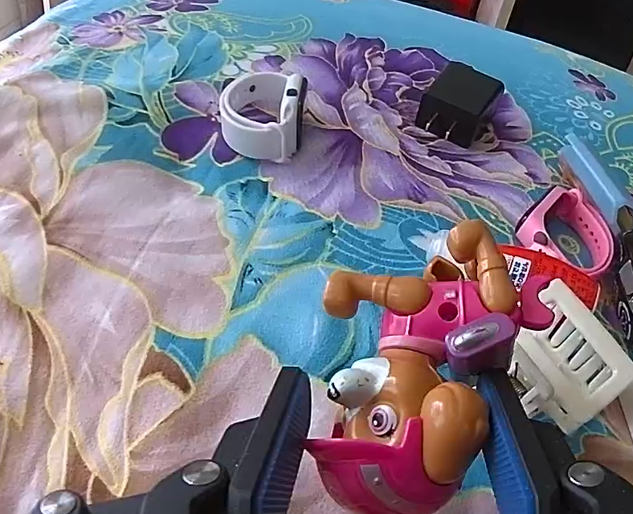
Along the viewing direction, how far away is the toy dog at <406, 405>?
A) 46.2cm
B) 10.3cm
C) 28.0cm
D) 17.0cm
B

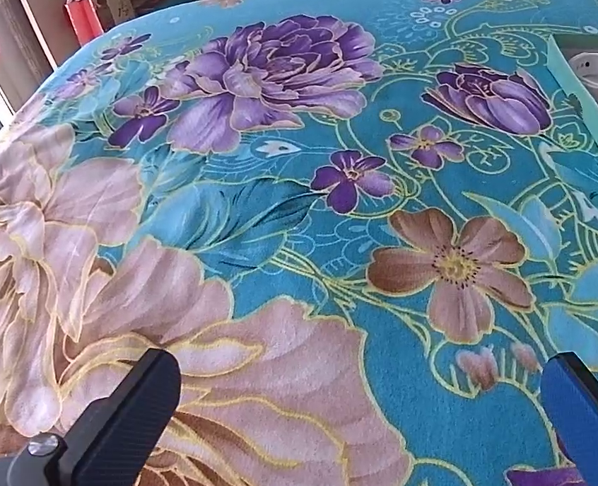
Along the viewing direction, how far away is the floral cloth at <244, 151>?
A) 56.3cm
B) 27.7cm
B

